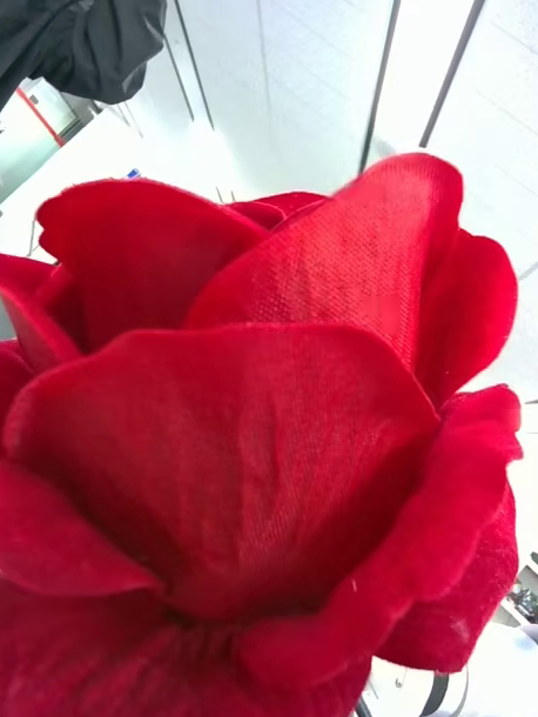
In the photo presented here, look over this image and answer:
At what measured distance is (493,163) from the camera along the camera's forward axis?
2096 millimetres

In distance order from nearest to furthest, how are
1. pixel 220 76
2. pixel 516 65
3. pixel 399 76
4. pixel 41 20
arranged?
pixel 41 20, pixel 516 65, pixel 399 76, pixel 220 76

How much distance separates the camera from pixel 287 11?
2.21m

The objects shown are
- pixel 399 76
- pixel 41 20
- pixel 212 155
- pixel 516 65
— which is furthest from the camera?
pixel 212 155

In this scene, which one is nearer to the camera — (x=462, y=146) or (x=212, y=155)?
(x=462, y=146)

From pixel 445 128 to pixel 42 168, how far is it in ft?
16.39

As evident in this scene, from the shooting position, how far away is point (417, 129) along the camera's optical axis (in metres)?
2.26

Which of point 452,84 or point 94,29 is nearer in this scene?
point 94,29

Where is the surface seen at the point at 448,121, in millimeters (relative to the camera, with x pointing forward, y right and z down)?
(2081, 819, -1086)

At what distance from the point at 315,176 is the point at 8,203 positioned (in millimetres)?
3886

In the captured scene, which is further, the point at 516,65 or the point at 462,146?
the point at 462,146

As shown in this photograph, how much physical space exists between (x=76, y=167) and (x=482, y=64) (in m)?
5.10

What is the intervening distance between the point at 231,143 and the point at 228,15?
58.61 inches

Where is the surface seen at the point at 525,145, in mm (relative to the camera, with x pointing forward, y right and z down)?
(1889, 1065, -888)

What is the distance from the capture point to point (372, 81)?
220.8 centimetres

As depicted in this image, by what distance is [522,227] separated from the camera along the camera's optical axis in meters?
2.31

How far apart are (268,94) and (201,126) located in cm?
146.2

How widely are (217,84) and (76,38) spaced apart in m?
2.99

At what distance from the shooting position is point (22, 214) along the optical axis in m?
5.38

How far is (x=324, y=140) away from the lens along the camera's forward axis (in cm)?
295.9

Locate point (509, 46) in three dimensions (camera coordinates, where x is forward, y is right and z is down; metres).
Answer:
(1.599, 0.847, -1.104)

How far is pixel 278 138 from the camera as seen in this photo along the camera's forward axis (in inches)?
132.92

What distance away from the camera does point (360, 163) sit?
290.0 cm
